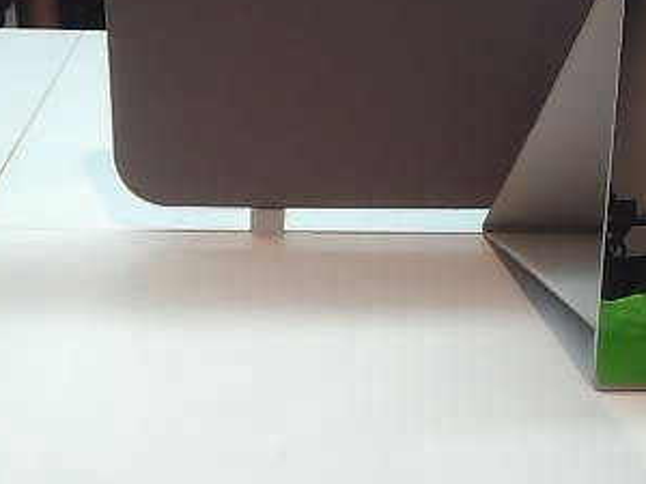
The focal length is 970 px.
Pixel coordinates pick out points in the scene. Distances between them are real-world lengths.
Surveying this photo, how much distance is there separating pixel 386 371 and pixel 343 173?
7.50 inches

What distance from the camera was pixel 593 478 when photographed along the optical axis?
417mm

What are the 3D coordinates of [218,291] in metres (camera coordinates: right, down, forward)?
(-0.062, 0.029, 0.576)

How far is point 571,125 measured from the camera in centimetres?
56.4

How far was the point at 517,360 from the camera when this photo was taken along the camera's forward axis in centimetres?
51.5

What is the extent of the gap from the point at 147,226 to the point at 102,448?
0.274 m

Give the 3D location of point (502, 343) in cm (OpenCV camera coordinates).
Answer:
(9.7, 5.5, 53.4)

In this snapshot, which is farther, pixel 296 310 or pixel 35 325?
pixel 296 310

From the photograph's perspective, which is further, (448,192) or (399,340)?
(448,192)

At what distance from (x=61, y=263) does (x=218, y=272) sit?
9.9 centimetres

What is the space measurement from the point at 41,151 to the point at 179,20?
271 mm

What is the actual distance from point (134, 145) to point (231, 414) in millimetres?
243

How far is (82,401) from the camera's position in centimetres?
45.4

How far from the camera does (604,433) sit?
0.452 m

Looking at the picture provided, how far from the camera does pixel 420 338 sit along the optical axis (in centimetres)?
53.4

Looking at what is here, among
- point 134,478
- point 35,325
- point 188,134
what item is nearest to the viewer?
point 134,478

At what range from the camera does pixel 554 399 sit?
48.0 centimetres

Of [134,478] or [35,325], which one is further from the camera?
[35,325]

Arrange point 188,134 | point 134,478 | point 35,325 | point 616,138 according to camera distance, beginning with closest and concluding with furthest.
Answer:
point 134,478 < point 616,138 < point 35,325 < point 188,134

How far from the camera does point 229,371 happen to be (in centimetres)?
48.9

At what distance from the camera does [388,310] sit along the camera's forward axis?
0.565 metres

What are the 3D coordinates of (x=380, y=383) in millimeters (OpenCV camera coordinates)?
(28, 71, 483)

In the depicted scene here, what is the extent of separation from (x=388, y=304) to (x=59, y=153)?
0.373 m
